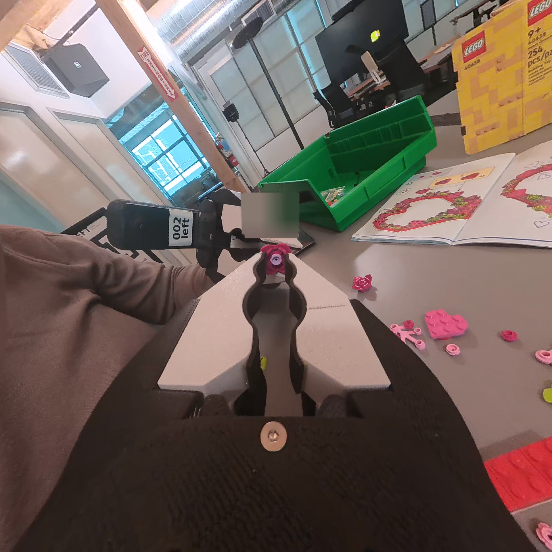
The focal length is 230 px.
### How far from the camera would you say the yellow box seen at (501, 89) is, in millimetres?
Approx. 282 mm.

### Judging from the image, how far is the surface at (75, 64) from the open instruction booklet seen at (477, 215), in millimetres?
Approx. 4709 mm.

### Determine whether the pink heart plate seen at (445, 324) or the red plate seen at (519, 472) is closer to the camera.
The red plate.

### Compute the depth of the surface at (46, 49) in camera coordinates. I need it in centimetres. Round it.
Approx. 287 cm.

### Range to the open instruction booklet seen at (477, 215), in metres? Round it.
Approx. 0.24 m.

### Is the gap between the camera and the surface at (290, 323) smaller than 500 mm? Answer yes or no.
Yes.

